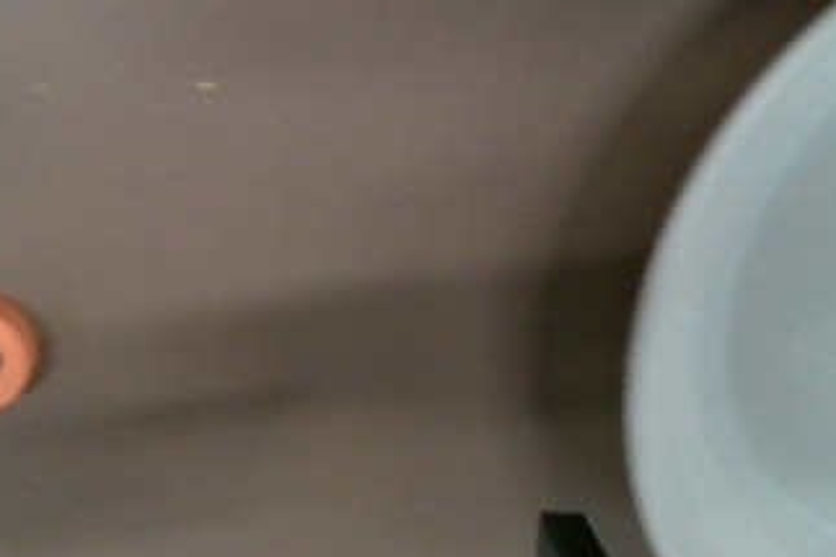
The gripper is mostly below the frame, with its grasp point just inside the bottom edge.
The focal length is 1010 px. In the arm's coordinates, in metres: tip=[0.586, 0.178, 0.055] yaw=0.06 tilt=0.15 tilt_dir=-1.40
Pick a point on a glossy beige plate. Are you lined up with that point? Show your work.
Glossy beige plate: at (777, 400)
Spot straight below the gripper: (260, 370)
Gap right in the image ~ 0.115 m
Gap up in the image ~ -0.008 m
Image right, in the arm's axes = (cos(yaw), sin(yaw)) = (cos(0.06), sin(0.06)) = (0.998, 0.060)
Image up, in the arm's axes = (-sin(yaw), cos(yaw)) = (-0.060, 0.998)
Move = gap right * image right + gap up * image up = 0.115 * (0.998, 0.060) + (-0.008) * (-0.060, 0.998) = (0.115, -0.001) m
Target = tip + move = (0.586, 0.178) + (0.115, -0.001) = (0.701, 0.177) m
Distance to move = sqrt(0.115**2 + (-0.001)**2) = 0.115 m
Lined up (within 0.02 m)? 0.115 >= 0.02, so no
